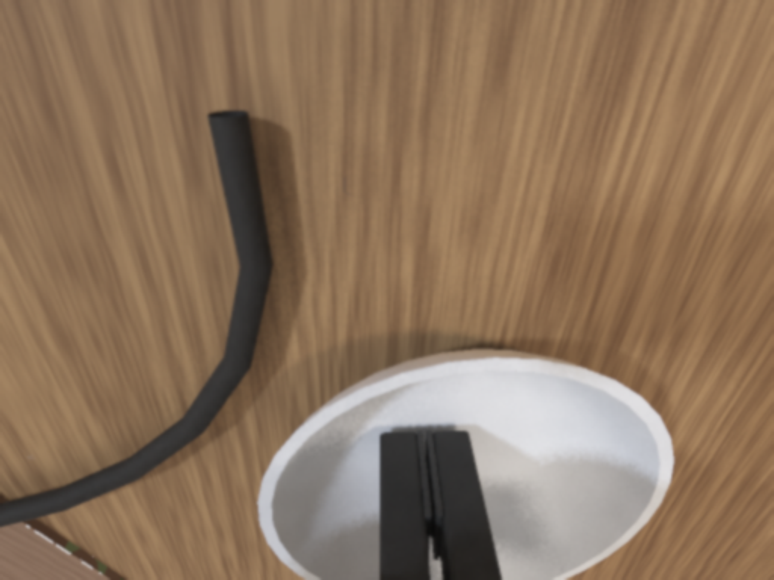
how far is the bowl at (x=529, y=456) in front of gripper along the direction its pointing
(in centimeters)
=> 0.6 cm forward.
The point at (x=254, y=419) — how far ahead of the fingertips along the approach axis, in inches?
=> That'd be 0.2 in.
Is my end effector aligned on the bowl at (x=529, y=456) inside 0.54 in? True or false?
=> False.
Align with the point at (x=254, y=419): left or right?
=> From what I can see, left.
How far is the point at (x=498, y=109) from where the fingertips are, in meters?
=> approx 0.087 m
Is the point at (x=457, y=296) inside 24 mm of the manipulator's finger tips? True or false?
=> False.
